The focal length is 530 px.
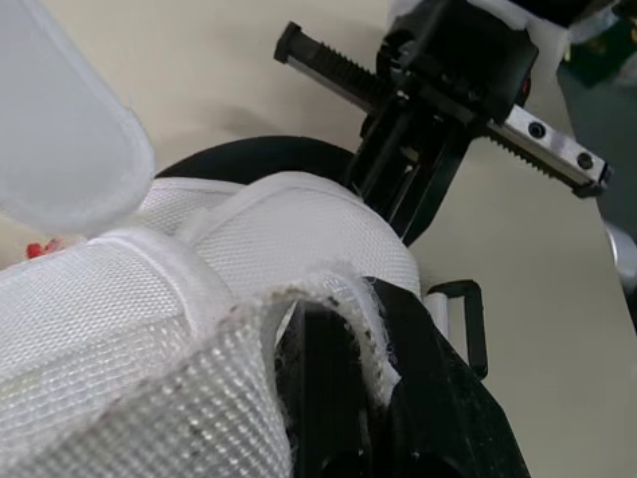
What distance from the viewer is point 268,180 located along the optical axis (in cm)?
14.2

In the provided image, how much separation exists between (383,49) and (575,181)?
0.250ft

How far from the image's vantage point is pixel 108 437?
5.3 centimetres

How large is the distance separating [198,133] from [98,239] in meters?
0.11

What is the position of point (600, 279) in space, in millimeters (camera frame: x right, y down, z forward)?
(131, 19, 247)

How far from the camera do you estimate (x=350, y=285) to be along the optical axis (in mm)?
77

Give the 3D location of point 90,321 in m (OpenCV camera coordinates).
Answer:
(-0.031, 0.011, 0.070)

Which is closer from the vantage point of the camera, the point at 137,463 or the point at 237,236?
the point at 137,463

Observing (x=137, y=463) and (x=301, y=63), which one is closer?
(x=137, y=463)

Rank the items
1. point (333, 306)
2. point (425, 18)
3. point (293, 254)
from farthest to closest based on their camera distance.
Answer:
point (425, 18) → point (293, 254) → point (333, 306)

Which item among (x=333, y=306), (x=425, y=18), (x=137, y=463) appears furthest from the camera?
(x=425, y=18)

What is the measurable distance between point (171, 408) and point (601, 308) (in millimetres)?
234

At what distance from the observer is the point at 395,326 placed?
7.2 centimetres

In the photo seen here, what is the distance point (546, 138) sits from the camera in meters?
0.16

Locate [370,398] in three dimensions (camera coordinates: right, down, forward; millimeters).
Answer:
(6, 20, 66)

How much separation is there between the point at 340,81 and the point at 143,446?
0.524 feet

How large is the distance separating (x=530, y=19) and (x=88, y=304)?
0.14 meters

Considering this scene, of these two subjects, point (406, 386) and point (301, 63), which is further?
point (301, 63)

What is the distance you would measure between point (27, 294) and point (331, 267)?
45 millimetres

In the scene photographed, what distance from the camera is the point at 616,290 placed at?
24.9cm

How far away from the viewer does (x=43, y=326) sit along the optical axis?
70mm

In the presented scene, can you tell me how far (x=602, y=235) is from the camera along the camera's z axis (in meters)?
0.26

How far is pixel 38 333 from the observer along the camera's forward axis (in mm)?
69
